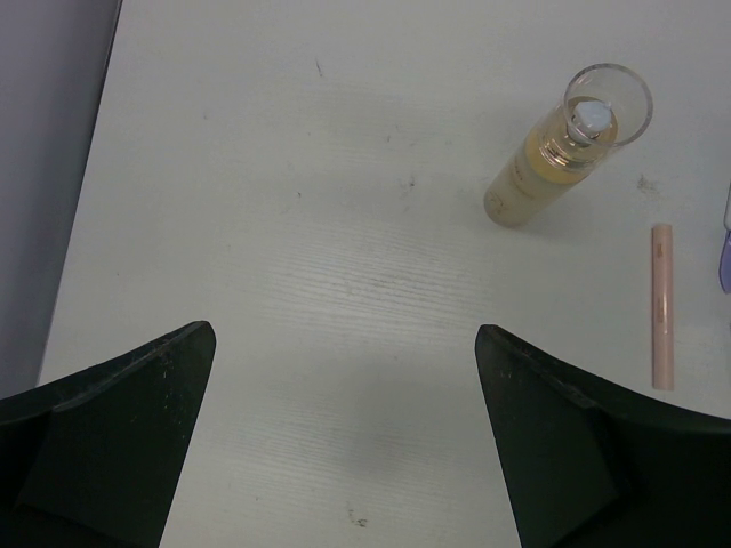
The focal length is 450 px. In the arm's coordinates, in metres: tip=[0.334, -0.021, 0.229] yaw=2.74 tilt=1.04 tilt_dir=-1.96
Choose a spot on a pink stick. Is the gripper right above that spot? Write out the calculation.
Pink stick: at (661, 306)
Where the gripper would land: (361, 343)
Offset right in the picture ≈ 0.238 m
Offset up in the picture ≈ 0.028 m
Picture right, in the arm's axes = (cos(yaw), sin(yaw)) = (cos(2.74), sin(2.74)) = (-0.920, 0.391)
Picture up, in the arm's axes = (-sin(yaw), cos(yaw)) = (-0.391, -0.920)
Move = offset right · picture right + offset up · picture up = 0.238 · (-0.920, 0.391) + 0.028 · (-0.391, -0.920) = (-0.230, 0.067) m
New position = tip + move = (0.334, -0.021) + (-0.230, 0.067) = (0.104, 0.046) m
Distance to move = √((-0.230)² + 0.067²) = 0.240 m
Lined up (within 0.02 m)? 0.240 ≥ 0.02, so no
